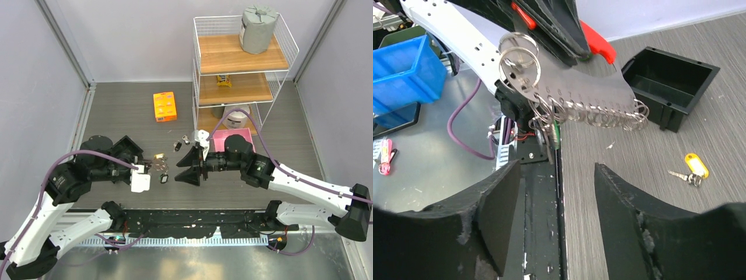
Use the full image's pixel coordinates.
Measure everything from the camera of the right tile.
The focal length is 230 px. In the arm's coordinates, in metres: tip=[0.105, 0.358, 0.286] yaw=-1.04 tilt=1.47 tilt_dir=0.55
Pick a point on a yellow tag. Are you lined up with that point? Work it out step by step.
Yellow tag: pixel (693, 168)
Where the gripper would land if it went straight down: (594, 242)
Error right in the image ≈ 0.180 m
Error up in the image ≈ 0.110 m
Image right, in the arm's axes = (cos(yaw), sin(yaw)) = (cos(-1.04), sin(-1.04)) = (0.506, -0.862)
Image up, in the arm's axes = (-sin(yaw), cos(yaw)) = (0.862, 0.506)
Move = error right × image right + error up × image up = 0.180 × (0.506, -0.862) + 0.110 × (0.862, 0.506) = (0.186, -0.099) m
New position = tip + move = (0.105, 0.358) + (0.186, -0.099) = (0.291, 0.259) m
Length of the move = √(0.186² + (-0.099)²) = 0.211 m
Lined up (within 0.02 m)? 0.211 ≥ 0.02, so no
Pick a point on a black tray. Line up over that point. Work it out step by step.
Black tray: pixel (670, 85)
Where the gripper would land if it went straight down: (594, 242)
Error right in the image ≈ 0.188 m
Error up in the image ≈ 0.301 m
Image right, in the arm's axes = (cos(yaw), sin(yaw)) = (cos(-1.04), sin(-1.04)) = (0.506, -0.862)
Image up, in the arm's axes = (-sin(yaw), cos(yaw)) = (0.862, 0.506)
Move = error right × image right + error up × image up = 0.188 × (0.506, -0.862) + 0.301 × (0.862, 0.506) = (0.355, -0.010) m
New position = tip + move = (0.105, 0.358) + (0.355, -0.010) = (0.460, 0.348) m
Length of the move = √(0.355² + (-0.010)²) = 0.355 m
Already lined up (within 0.02 m)? 0.355 ≥ 0.02, so no
